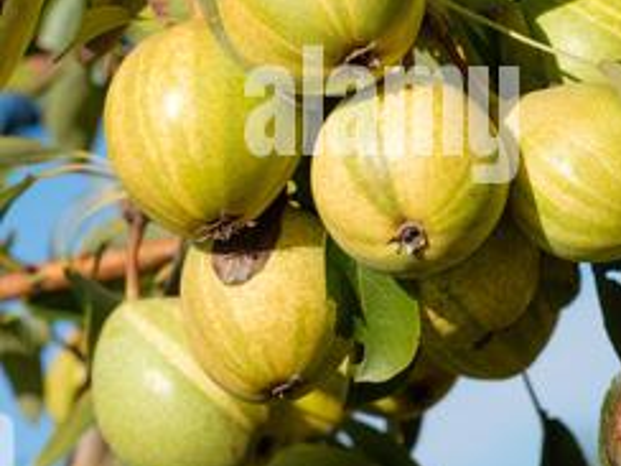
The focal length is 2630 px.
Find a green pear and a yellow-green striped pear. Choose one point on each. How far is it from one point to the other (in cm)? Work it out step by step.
Green pear: pixel (265, 311), depth ~ 77.6 cm
Yellow-green striped pear: pixel (192, 133), depth ~ 75.2 cm
Gap across the image ~ 5.6 cm
Depth gap = 77.6 - 75.2 = 2.4 cm
Total distance = sqrt(gap across the image**2 + depth gap**2) = sqrt(5.6**2 + 2.4**2) = 6.1 cm
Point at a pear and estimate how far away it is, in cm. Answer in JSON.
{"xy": [169, 401], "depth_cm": 85.0}
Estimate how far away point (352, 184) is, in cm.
73.6
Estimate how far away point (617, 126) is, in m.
0.76
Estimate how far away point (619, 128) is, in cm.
75.8
